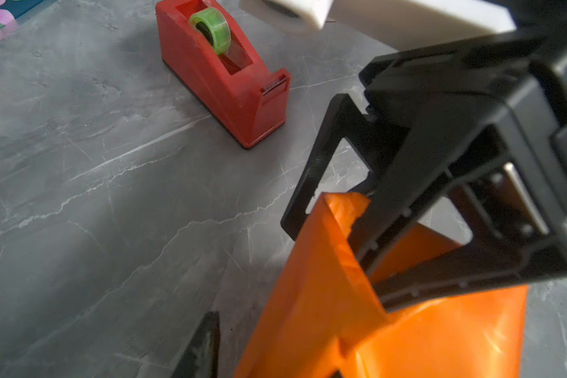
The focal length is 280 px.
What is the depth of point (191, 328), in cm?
20.8
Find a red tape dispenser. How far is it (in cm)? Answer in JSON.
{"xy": [220, 68], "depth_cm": 25.7}
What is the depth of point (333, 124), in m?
0.151
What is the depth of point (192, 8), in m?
0.284
